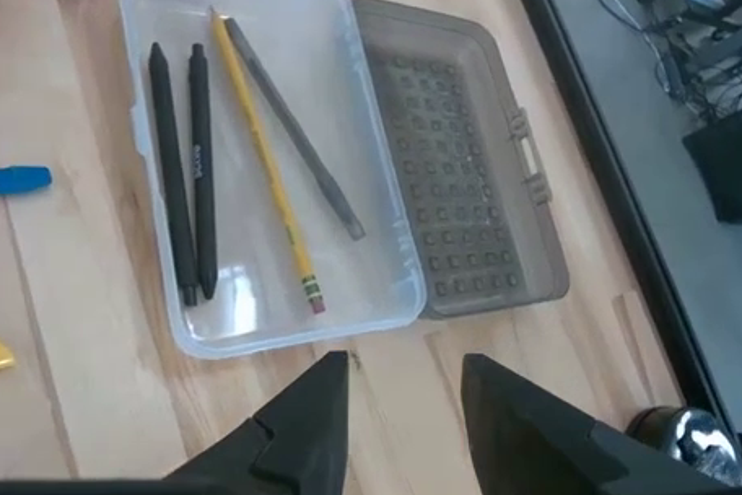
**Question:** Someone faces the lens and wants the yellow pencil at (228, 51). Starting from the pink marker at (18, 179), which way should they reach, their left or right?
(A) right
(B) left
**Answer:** (B)

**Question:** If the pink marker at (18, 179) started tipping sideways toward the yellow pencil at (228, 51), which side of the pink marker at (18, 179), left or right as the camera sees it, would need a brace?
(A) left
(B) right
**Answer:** (B)

